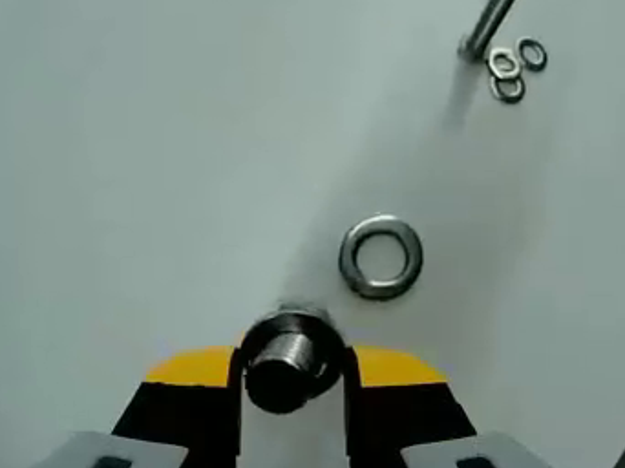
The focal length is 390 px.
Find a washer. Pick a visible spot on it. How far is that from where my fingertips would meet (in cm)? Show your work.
Where the fingertips would meet: pixel (282, 326), depth ≈ 12.4 cm
Washer: pixel (379, 289), depth ≈ 15.9 cm
Forward = object depth − fingertip depth = 15.9 − 12.4 = 3.5 cm
Right of the fingertips ≈ 4.1 cm
Down from the fingertips ≈ -0.2 cm
Straight-line distance = √(forward² + right² + down²) = √(3.5² + 4.1² + (-0.2)²) = 5.4 cm
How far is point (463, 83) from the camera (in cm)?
17.3
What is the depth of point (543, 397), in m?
0.139
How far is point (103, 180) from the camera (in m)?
0.191
